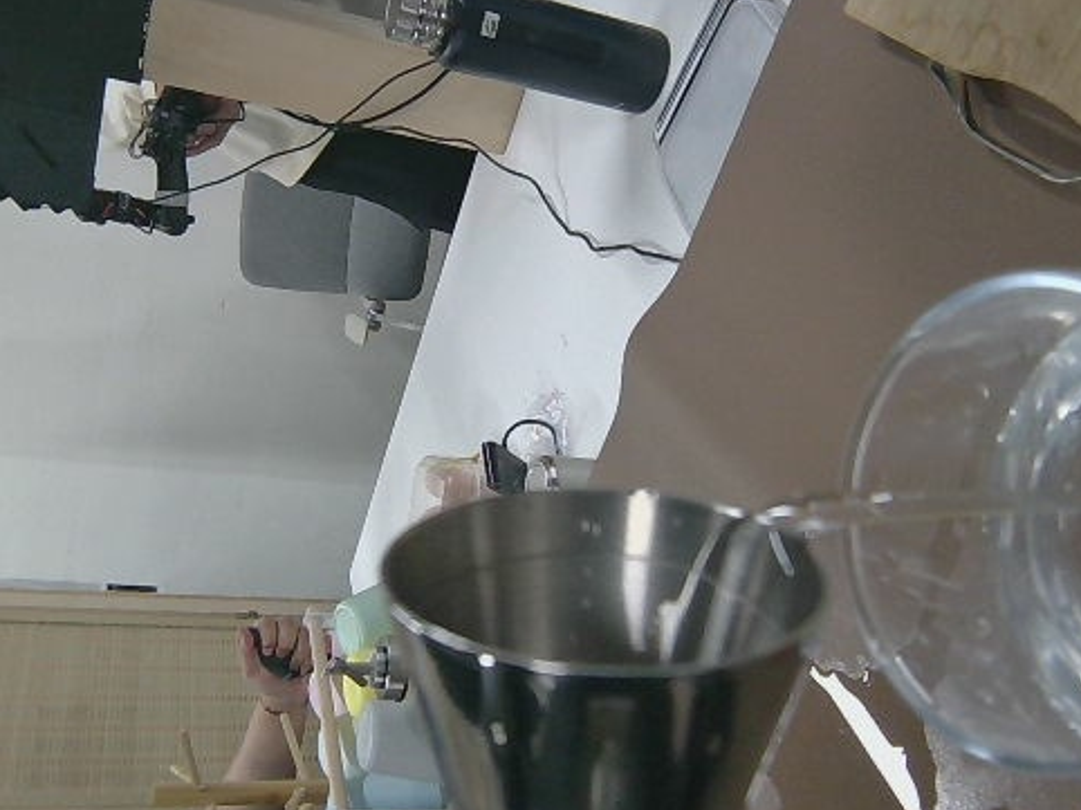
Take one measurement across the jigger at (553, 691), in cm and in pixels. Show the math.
Actual span ≈ 6.8 cm
Edges: (413, 691), (790, 691)
Span in the image = 790 − 413 = 377 px
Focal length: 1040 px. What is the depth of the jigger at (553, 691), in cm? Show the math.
Distance from the camera = focal length × actual span / span in the image = 1040 × 6.8 / 377 = 18.8 cm
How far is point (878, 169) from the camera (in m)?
0.447
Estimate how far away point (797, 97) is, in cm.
50.8
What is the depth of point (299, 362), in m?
2.723
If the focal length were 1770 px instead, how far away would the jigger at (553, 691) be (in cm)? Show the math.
Distance from the camera = focal length × actual span / span in the image = 1770 × 6.8 / 377 = 31.9 cm
